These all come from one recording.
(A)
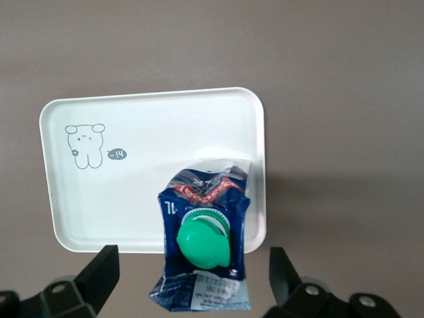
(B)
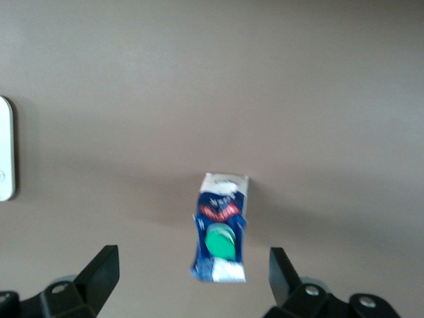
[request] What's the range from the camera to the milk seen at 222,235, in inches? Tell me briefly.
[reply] Estimated at 10.2 inches.
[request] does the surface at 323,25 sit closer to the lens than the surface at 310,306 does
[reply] Nope
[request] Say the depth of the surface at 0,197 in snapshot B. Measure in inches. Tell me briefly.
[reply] 20.9 inches, roughly.
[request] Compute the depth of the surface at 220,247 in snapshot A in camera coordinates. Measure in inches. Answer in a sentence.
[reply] It's roughly 6.6 inches from the lens.
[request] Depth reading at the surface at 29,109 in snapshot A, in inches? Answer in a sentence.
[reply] The depth is 14.5 inches.
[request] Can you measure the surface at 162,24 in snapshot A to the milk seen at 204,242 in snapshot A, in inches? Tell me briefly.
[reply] Just about 11.4 inches.
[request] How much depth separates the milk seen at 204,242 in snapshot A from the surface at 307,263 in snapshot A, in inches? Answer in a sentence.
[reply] It's 7.1 inches farther away.
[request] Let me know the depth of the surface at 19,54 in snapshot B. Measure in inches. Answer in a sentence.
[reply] The camera is 18.9 inches from the surface at 19,54 in snapshot B.
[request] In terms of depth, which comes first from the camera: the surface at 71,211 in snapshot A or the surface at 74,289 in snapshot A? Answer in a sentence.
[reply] The surface at 74,289 in snapshot A is nearer the lens.
